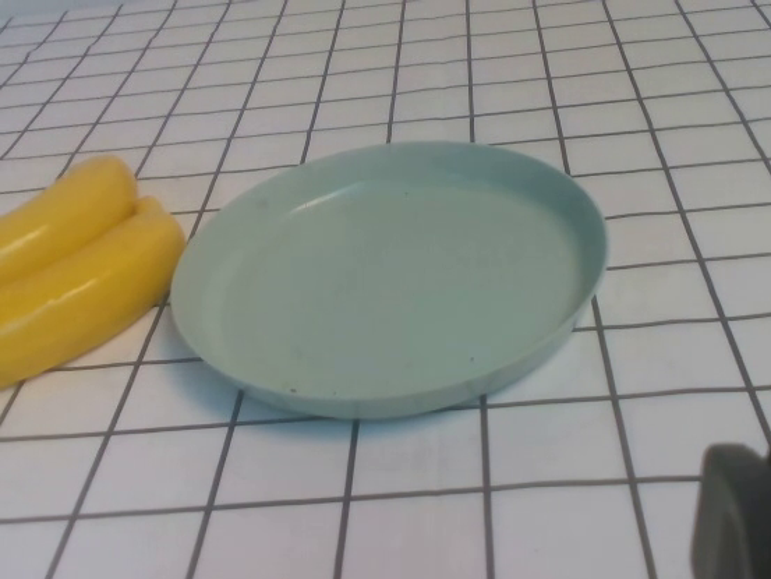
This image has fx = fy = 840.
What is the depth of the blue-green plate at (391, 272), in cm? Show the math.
Physical size ~ 18.8 cm
Opposite edges: (176, 324), (606, 238)
Size in pixels = sqrt((606 - 176)**2 + (324 - 238)**2) = 439 px
Distance from the camera = focal length * physical size / size in pixels = 840 * 18.8 / 439 = 36.0 cm
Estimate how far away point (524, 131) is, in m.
0.491
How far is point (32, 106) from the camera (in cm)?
60.0
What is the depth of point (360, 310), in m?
0.370
